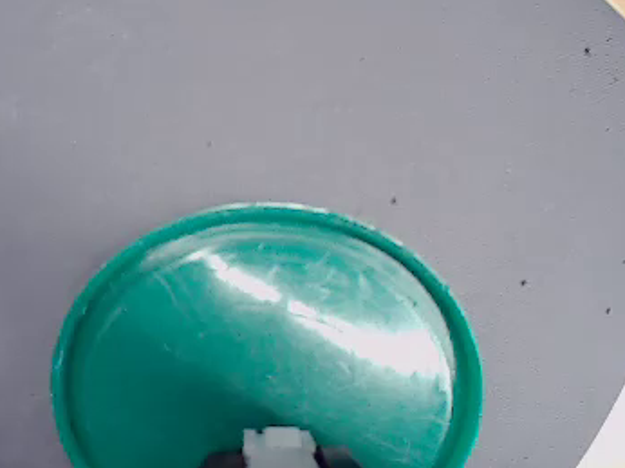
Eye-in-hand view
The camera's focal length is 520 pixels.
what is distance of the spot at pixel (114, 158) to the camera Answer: 96mm
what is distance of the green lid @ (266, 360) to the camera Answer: 92mm
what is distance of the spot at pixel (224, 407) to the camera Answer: 91mm
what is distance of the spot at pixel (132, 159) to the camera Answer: 96mm
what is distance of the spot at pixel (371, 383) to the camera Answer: 93mm
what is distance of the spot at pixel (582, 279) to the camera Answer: 102mm
